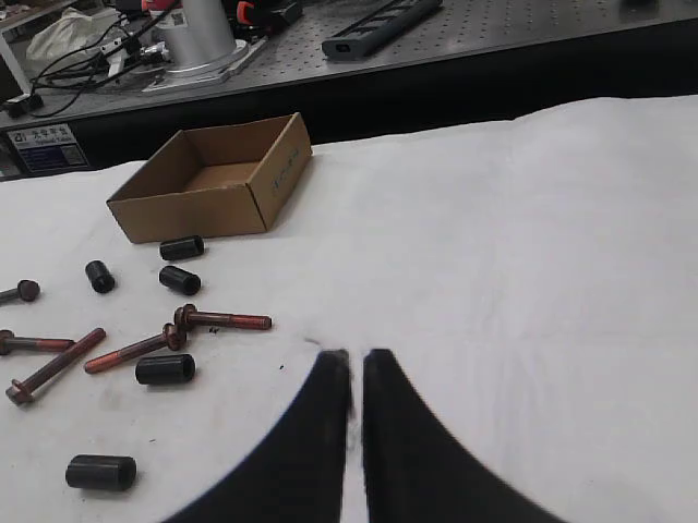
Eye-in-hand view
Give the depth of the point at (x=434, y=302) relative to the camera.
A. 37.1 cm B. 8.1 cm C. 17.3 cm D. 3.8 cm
A
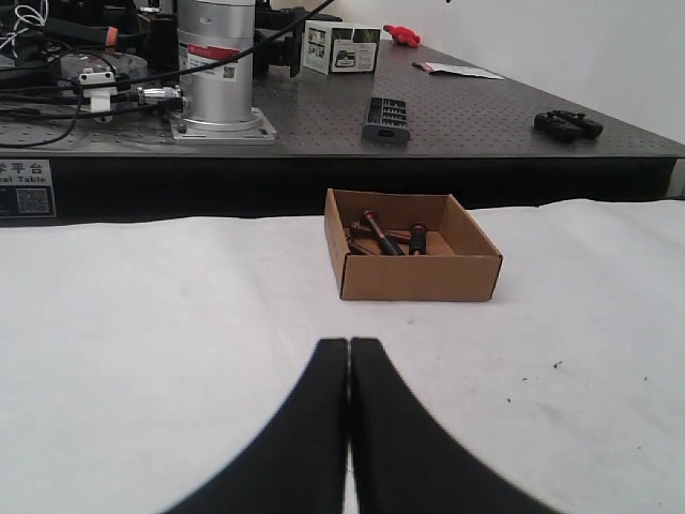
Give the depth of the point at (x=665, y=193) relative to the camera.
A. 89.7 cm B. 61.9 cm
A
